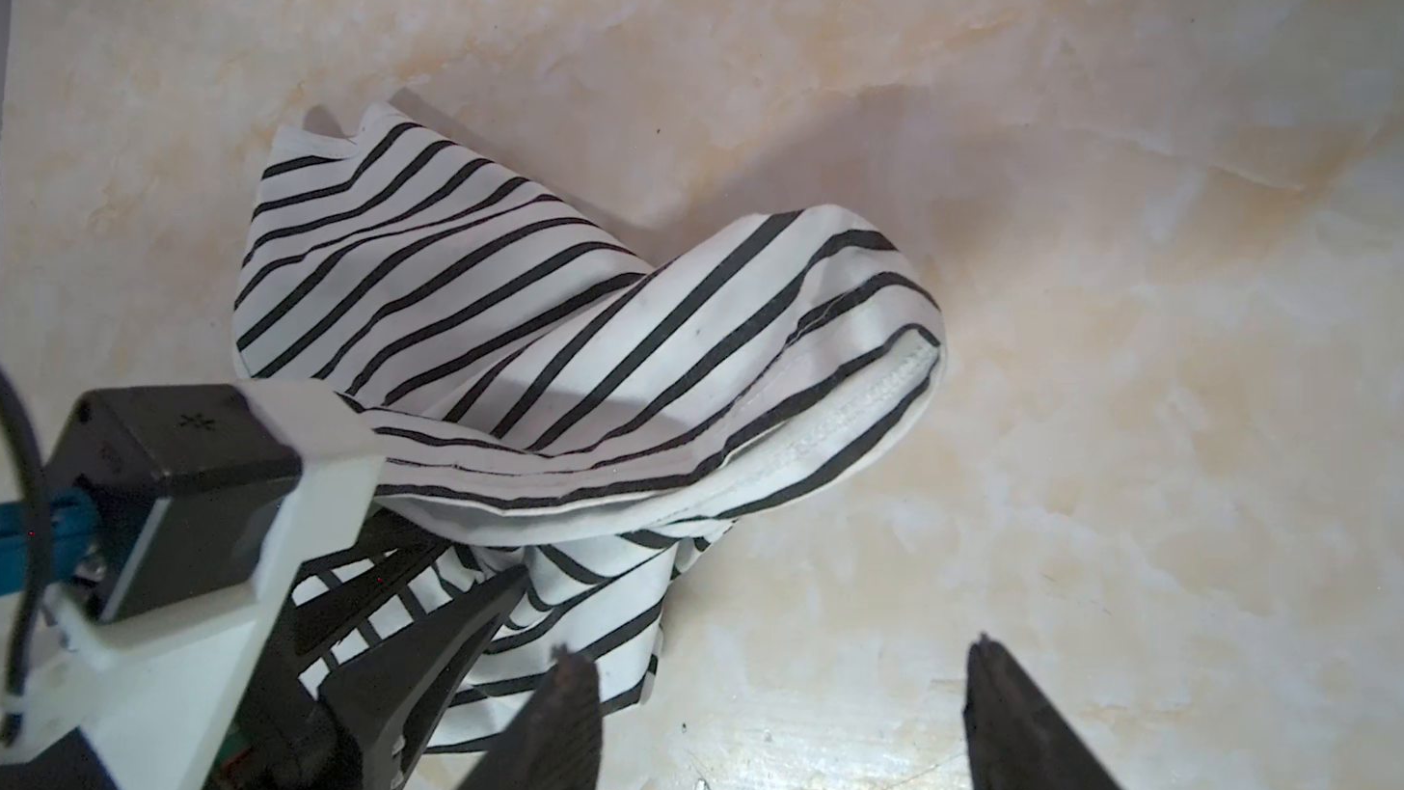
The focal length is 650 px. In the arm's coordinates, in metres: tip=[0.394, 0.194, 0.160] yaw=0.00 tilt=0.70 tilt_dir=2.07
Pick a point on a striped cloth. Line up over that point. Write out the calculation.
Striped cloth: at (597, 405)
Going straight down, the gripper lands at: (931, 519)
Error right in the image ≈ -0.121 m
Error up in the image ≈ 0.038 m
Image right, in the arm's axes = (cos(yaw), sin(yaw)) = (cos(0.00), sin(0.00)) = (1.000, 0.000)
Image up, in the arm's axes = (-sin(yaw), cos(yaw)) = (0.000, 1.000)
Move = error right * image right + error up * image up = -0.121 * (1.000, 0.000) + 0.038 * (0.000, 1.000) = (-0.121, 0.038) m
New position = tip + move = (0.394, 0.194) + (-0.121, 0.038) = (0.273, 0.232) m
Distance to move = sqrt((-0.121)^2 + 0.038^2) = 0.127 m
Lined up before moving (within 0.02 m)? 0.127 >= 0.02, so no
